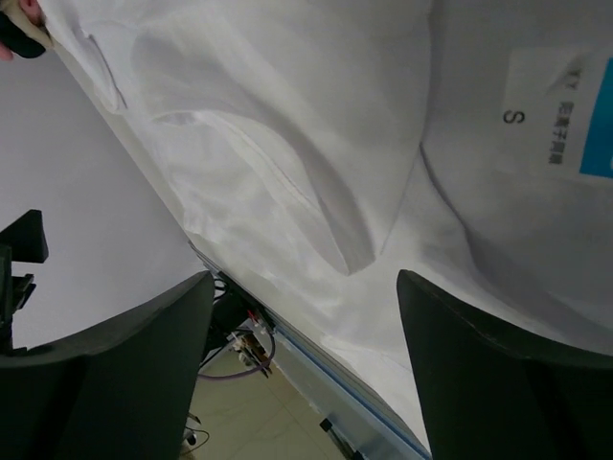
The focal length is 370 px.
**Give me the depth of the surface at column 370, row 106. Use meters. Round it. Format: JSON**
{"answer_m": 0.12}

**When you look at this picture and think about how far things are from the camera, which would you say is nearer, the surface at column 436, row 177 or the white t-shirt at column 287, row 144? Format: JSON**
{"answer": "surface at column 436, row 177"}

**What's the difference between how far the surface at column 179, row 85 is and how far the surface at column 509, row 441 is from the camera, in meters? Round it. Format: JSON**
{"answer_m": 0.10}

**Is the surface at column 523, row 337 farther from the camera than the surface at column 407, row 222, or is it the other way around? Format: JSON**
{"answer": "surface at column 407, row 222"}

